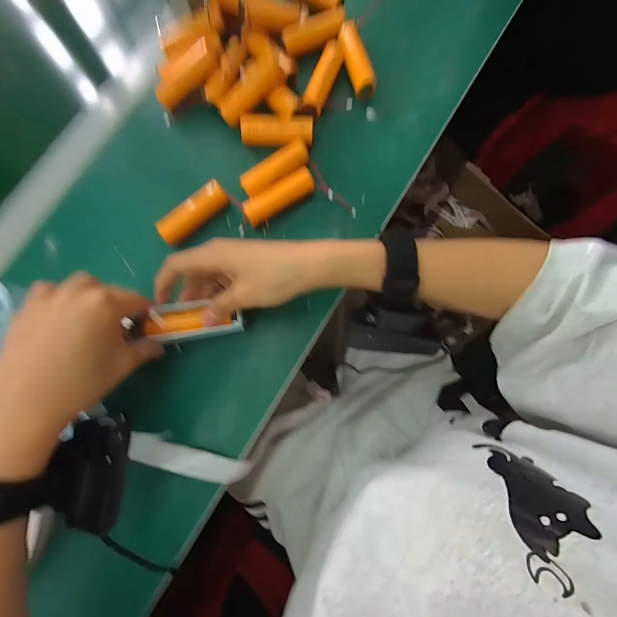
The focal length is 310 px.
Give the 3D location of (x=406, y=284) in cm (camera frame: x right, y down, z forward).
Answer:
(7.1, -1.8, 22.4)

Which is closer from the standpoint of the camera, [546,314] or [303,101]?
[546,314]

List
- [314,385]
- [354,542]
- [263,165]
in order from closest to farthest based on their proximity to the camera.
[354,542] < [263,165] < [314,385]

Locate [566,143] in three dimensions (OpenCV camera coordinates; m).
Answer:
(0.828, -0.527, 0.984)

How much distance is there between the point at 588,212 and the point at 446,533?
38.91 inches

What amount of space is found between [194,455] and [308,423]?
0.610ft

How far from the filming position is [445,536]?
0.172m

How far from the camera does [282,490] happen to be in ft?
1.328

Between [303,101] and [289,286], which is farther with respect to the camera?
[303,101]

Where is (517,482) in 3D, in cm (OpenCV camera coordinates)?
(10.8, 9.0, 15.9)

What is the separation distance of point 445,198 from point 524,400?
72.0cm

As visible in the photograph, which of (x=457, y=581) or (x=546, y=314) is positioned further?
(x=546, y=314)

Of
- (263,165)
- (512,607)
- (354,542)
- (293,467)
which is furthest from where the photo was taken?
(293,467)

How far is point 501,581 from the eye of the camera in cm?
14.9

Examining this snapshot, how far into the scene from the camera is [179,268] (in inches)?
9.51

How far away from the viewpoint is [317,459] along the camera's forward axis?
389 millimetres

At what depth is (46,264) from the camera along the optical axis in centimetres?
30.3

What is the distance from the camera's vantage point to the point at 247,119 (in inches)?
11.80

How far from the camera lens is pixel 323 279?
0.716 feet

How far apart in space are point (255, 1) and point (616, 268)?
38.7cm

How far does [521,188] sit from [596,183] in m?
0.259

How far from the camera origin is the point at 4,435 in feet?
0.512

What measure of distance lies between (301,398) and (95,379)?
31.2 centimetres
